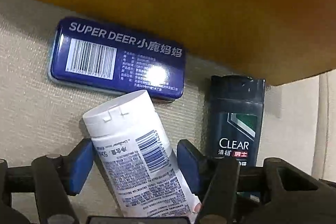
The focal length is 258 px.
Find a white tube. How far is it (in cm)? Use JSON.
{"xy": [136, 158], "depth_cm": 13.0}
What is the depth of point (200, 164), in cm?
10.1
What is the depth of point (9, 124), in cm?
13.2
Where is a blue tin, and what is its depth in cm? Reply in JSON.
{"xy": [117, 61], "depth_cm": 15.9}
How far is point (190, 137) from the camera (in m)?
0.19
